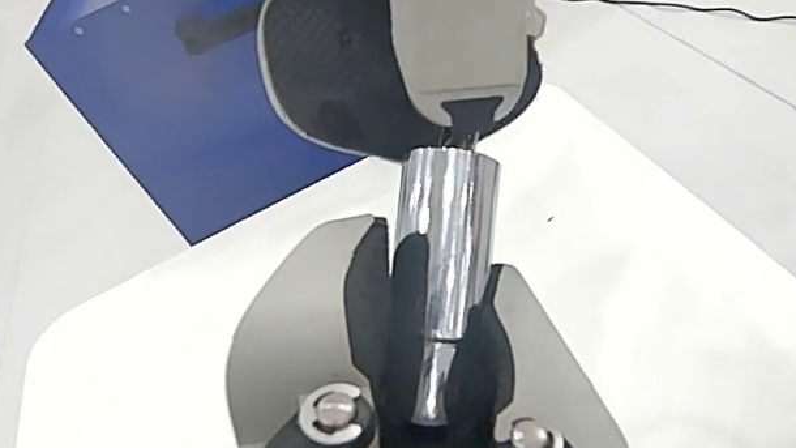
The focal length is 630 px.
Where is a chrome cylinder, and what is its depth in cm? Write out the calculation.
Position in the image: (448, 191)
Endpoints: (427, 423), (451, 149)
Size in pixels = sqrt((451 - 427)**2 + (423 - 149)**2) = 275 px
Physical size ~ 5.0 cm
Depth = focal length * physical size / size in pixels = 630 * 5.0 / 275 = 11.5 cm
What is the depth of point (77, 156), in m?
2.258
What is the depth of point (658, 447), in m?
0.367
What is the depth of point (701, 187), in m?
1.339
